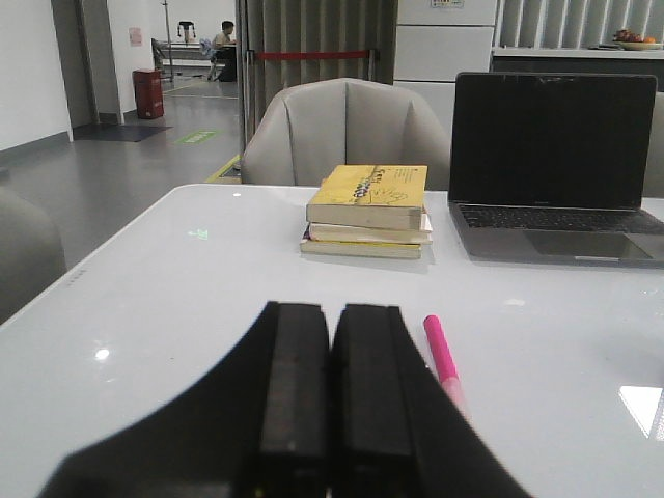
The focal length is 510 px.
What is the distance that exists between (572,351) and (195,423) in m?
0.459

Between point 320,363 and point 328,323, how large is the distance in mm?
411

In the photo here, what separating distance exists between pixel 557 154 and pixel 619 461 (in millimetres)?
563

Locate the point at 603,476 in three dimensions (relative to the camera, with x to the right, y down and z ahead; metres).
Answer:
(0.173, 0.160, 0.328)

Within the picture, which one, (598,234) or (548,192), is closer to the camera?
(598,234)

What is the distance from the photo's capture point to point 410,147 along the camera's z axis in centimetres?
115.7

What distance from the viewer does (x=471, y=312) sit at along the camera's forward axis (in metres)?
0.519

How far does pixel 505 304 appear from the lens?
21.08 inches

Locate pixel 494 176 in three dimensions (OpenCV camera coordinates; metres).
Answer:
(0.259, -0.079, 0.819)

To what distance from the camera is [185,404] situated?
3.04 inches

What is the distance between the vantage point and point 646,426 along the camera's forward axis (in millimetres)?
370

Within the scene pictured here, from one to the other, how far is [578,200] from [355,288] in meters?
0.459

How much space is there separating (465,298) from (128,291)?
1.193 ft

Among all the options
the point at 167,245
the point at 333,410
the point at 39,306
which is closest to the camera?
the point at 333,410

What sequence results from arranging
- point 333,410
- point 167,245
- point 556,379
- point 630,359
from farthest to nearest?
point 167,245 > point 630,359 > point 556,379 > point 333,410

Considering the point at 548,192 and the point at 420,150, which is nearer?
the point at 548,192

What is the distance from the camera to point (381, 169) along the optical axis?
2.614 ft

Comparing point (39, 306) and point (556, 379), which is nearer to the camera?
point (556, 379)

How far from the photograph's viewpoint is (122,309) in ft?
1.690

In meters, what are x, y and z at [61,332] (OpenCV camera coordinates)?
(-0.251, 0.099, 0.475)

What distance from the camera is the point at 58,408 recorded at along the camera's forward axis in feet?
1.245

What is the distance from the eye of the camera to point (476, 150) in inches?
32.01

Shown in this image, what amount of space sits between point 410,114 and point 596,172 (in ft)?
1.516
